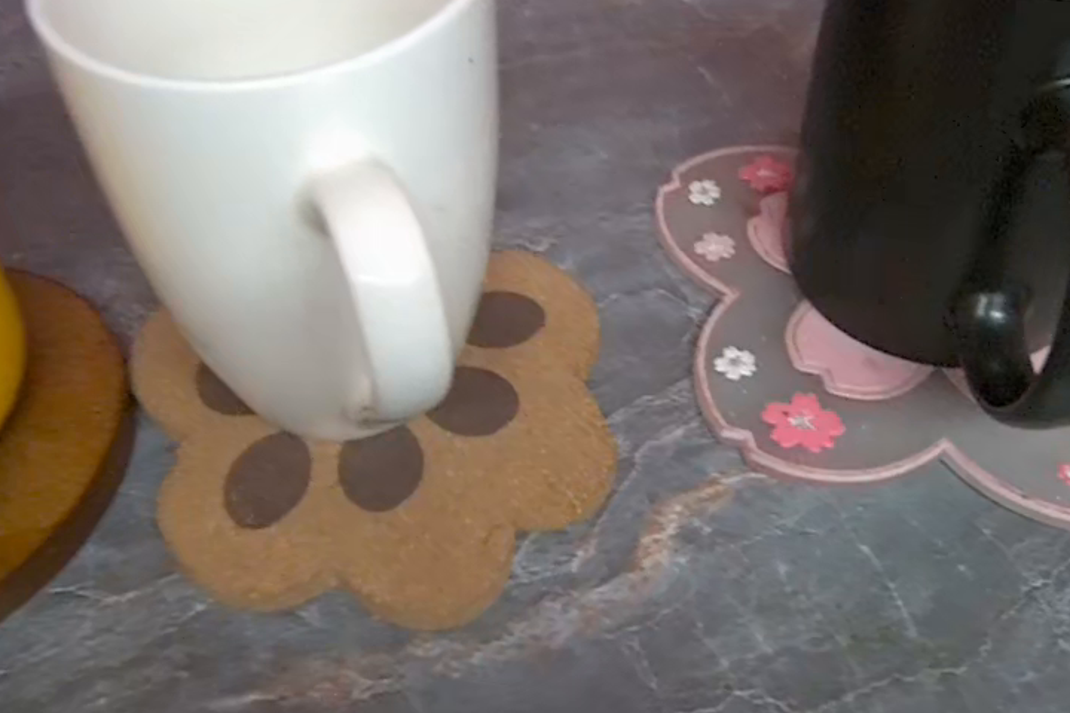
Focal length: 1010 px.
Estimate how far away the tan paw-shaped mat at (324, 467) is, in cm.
23.2
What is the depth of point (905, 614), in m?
0.214
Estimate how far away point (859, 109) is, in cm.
22.5
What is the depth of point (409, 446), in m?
0.237
